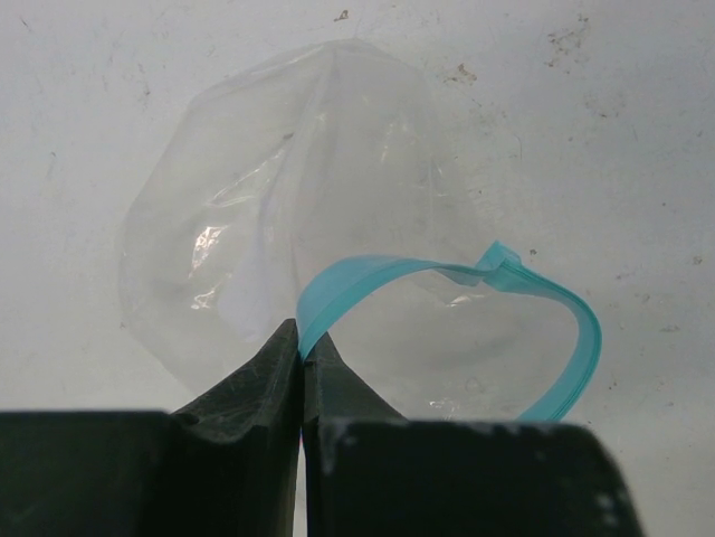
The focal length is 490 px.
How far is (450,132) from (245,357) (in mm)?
213

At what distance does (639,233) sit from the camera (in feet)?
1.03

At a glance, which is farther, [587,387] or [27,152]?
[27,152]

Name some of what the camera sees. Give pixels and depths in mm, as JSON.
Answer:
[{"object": "table", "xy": [689, 135], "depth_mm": 311}, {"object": "zip-top bag", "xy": [276, 200], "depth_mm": 347}, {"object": "zipper", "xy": [478, 274], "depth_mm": 326}]

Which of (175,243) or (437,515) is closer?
(437,515)

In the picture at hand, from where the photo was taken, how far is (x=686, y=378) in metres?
0.31

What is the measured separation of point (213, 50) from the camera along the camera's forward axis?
36.1cm

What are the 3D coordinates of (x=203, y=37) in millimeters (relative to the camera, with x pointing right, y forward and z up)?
(-118, 363, 177)

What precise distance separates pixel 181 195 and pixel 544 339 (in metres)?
0.28

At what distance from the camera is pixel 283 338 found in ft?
0.40

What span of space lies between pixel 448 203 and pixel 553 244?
0.07 m

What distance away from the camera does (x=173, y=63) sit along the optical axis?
0.37 m

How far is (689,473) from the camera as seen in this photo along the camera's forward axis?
11.98 inches

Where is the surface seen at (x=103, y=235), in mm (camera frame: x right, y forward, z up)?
(-203, 370, 26)

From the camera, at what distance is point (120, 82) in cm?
37.3

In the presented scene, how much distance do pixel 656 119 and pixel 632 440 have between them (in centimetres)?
20.0

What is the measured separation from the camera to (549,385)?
32.0cm

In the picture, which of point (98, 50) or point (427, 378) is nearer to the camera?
point (427, 378)
